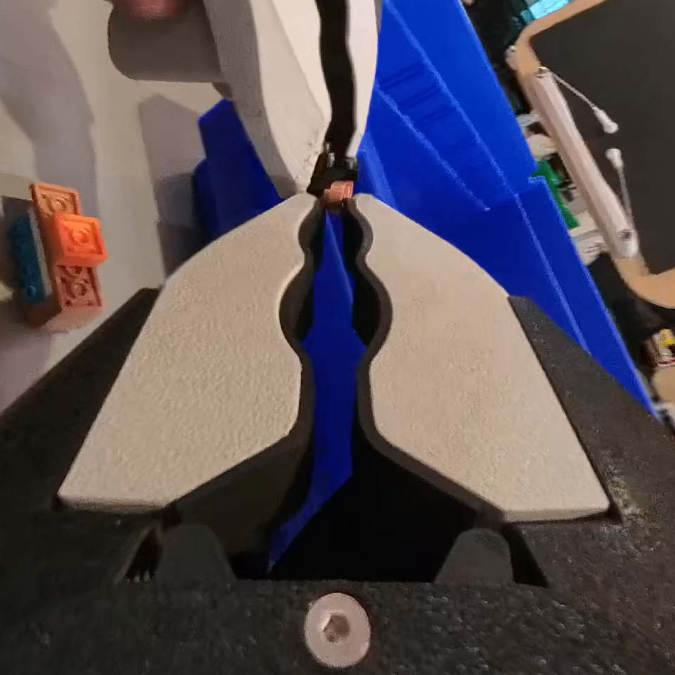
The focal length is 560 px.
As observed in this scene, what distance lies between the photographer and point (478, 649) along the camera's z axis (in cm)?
5.5

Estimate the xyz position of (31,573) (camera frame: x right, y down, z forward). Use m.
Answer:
(-0.031, 0.023, 0.062)

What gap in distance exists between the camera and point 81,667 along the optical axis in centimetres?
5.3

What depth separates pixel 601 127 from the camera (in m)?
0.53

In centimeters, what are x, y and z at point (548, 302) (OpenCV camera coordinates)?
(16.4, -3.2, 43.5)

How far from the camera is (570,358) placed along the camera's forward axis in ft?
0.28

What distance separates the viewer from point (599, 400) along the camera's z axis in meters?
0.08

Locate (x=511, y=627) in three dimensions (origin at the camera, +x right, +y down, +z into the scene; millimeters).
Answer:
(16, 25, 56)

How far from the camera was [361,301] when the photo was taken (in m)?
0.10

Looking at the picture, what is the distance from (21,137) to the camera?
0.20 metres

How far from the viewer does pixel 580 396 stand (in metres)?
0.08

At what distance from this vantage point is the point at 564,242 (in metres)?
0.44
